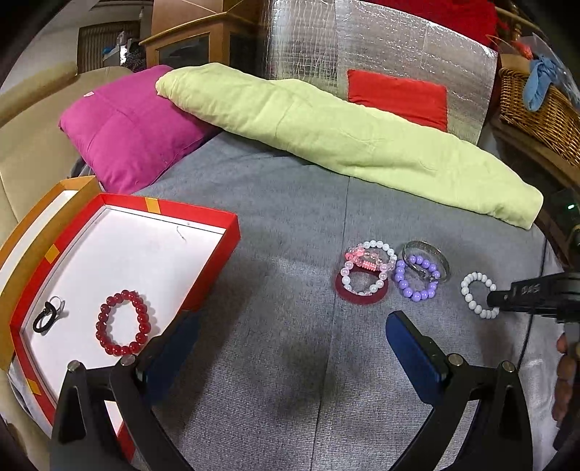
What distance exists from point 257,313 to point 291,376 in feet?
0.188

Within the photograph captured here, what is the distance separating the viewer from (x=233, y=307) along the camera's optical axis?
173 mm

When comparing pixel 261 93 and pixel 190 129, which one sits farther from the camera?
pixel 190 129

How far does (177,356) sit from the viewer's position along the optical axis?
0.259 ft

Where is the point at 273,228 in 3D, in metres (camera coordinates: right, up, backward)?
(-0.018, 0.022, -0.247)

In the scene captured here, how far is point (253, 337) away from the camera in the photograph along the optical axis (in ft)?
0.509

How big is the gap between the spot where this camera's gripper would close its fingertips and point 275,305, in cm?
5.0

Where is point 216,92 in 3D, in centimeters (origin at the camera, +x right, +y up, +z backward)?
(-12.4, 26.5, -29.5)

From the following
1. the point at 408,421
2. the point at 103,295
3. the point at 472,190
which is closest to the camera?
the point at 408,421

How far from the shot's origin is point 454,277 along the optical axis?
0.656ft

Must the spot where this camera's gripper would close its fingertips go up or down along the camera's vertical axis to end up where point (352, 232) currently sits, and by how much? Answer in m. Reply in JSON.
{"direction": "up", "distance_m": 0.053}

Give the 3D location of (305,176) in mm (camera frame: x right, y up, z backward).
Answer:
(24, 112, -335)

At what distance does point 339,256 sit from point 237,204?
5.64 inches

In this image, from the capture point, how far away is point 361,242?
23.5 centimetres

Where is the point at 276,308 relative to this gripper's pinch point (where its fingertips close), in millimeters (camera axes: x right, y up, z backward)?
(-11, -14, -45)

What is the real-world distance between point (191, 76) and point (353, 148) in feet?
1.051

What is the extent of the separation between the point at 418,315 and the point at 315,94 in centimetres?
54.4

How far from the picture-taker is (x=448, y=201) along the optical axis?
0.315m

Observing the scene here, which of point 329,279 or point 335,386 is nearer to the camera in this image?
point 335,386

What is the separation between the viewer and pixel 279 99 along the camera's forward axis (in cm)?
31.1

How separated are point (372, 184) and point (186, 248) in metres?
0.292

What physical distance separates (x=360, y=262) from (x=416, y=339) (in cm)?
12.7

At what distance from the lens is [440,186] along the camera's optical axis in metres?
0.320

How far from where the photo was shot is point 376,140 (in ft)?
1.022

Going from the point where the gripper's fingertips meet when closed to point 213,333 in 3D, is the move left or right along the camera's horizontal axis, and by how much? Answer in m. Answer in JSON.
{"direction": "left", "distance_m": 0.058}

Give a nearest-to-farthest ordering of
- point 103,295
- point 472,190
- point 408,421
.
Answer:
point 408,421 < point 103,295 < point 472,190

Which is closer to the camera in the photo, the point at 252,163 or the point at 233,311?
the point at 233,311
